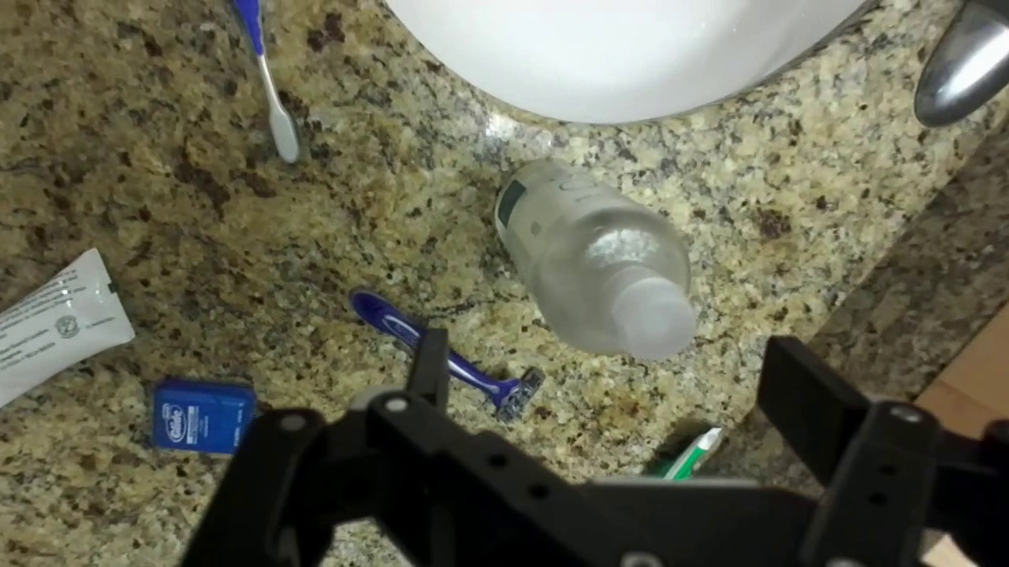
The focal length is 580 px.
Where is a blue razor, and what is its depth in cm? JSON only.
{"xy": [468, 373], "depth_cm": 33.2}
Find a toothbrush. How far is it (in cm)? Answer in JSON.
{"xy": [272, 102], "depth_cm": 27.0}
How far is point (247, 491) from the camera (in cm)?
8.8
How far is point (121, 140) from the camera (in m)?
0.282
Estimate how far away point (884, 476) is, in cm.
9.0
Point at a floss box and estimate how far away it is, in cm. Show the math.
Position in the image: (203, 416)
Edge pixels: (200, 451), (206, 382)
Size in the image = sqrt((206 - 200)**2 + (451 - 382)**2) = 69 px
Physical size ~ 4.1 cm
Distance = focal length * physical size / size in the image = 580 * 4.1 / 69 = 34.5 cm
